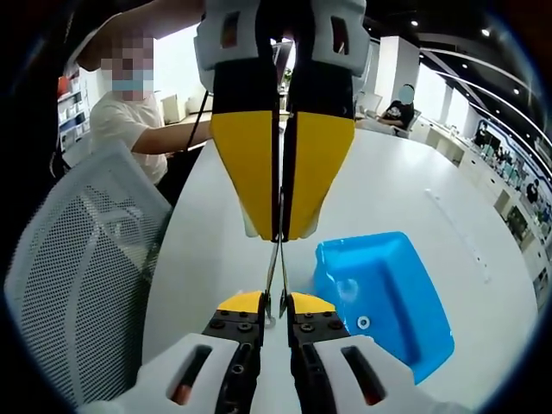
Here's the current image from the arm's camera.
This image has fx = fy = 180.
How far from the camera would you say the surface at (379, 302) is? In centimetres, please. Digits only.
16.8
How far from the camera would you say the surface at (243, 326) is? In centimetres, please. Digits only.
6.7
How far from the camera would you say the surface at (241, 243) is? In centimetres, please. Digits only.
23.1
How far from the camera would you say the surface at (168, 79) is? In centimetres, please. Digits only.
277.3
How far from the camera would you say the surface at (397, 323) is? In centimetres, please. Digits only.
14.5
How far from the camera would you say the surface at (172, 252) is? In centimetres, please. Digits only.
21.0
